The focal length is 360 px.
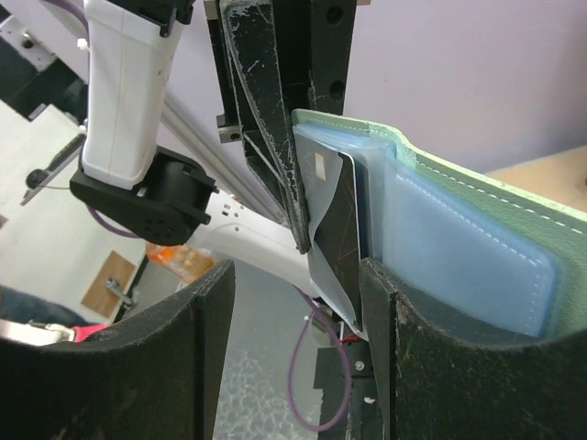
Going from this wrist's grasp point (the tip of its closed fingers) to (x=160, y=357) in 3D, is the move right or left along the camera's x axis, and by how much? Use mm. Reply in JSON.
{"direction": "left", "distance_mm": 26}

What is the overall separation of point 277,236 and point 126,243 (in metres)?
2.614

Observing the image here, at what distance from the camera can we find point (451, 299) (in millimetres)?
111

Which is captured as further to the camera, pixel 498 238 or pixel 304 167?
pixel 304 167

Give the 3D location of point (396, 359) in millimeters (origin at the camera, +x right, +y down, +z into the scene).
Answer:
(25, 35, 92)

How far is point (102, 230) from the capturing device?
2.601 m

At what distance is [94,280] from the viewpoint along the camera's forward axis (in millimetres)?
2494

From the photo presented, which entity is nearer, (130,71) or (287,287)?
(130,71)

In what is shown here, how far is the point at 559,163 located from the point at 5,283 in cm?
267.0

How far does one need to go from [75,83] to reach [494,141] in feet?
3.467

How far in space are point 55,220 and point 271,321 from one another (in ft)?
7.485

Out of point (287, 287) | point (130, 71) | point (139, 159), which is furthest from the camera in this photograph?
point (287, 287)

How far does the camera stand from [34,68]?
0.924 metres

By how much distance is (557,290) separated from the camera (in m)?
0.080

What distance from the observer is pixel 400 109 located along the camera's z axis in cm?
61.7

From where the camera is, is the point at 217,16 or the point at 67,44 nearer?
the point at 217,16

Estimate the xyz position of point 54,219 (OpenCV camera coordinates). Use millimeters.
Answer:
(-1623, -35, 2358)

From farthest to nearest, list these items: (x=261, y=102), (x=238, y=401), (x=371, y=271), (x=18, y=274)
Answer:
(x=18, y=274), (x=238, y=401), (x=261, y=102), (x=371, y=271)

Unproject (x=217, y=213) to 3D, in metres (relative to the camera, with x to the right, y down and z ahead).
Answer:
(-0.095, -0.014, 0.420)

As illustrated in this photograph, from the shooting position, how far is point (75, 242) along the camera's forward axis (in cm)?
244.1

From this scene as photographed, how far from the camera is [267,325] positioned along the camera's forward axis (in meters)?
0.706

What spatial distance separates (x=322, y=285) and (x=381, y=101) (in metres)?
0.486

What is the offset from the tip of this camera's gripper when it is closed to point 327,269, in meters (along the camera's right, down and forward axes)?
(0.016, 0.008, 0.045)

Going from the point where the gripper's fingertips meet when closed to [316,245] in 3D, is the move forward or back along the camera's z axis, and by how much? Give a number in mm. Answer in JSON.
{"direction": "forward", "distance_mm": 50}

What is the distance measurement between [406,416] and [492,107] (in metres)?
0.620

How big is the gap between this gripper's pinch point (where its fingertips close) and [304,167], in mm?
53

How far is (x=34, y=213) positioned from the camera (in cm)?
226.8
